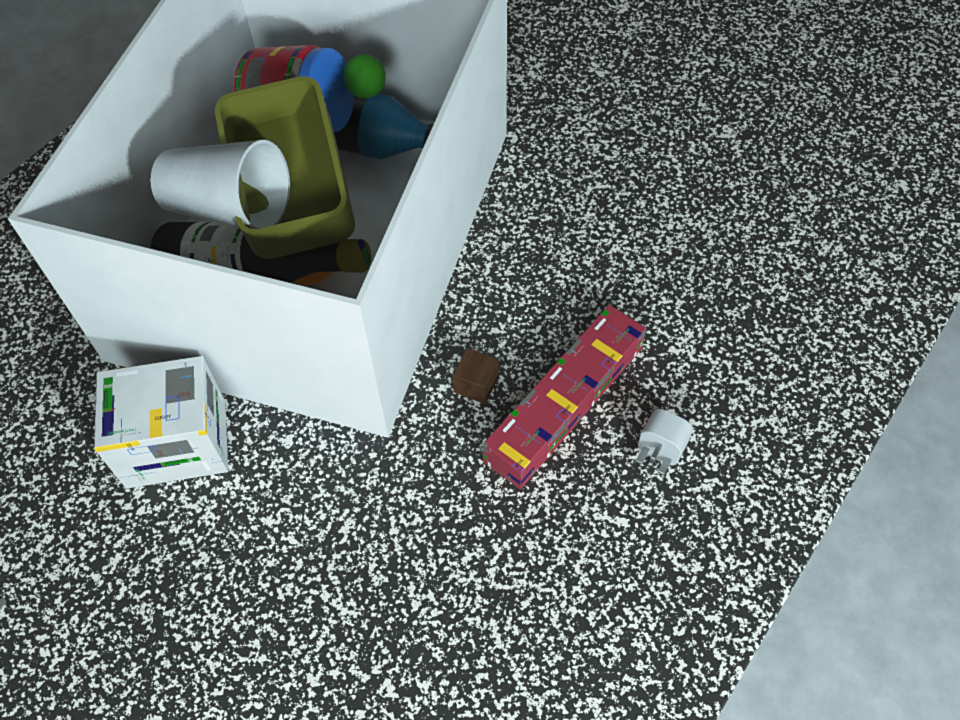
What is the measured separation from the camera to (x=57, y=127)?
200.2 cm

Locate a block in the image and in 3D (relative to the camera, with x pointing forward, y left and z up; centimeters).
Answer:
[476, 375], at (91.9, 0.3, -1.4)

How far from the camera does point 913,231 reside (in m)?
1.039

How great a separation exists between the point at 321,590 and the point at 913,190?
0.751 meters

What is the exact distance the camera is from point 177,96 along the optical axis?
3.213ft

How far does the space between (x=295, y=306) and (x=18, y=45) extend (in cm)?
173.3

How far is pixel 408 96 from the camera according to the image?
110.8cm

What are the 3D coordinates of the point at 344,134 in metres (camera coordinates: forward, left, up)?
(1.058, 0.146, 0.243)

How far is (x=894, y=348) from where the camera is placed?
0.965 m

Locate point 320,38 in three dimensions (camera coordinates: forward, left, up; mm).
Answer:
(1073, 174, 351)

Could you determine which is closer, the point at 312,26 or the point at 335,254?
the point at 335,254

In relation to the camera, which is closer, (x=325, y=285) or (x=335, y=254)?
(x=335, y=254)

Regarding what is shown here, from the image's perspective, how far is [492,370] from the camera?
3.023 feet

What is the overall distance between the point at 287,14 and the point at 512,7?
12.25 inches

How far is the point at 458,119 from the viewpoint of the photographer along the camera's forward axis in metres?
0.889

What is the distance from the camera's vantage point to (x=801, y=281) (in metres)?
1.008

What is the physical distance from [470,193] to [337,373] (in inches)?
10.77

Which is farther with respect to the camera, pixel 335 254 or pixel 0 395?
pixel 0 395

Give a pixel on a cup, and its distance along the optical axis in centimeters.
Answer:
(216,179), 82.9 centimeters
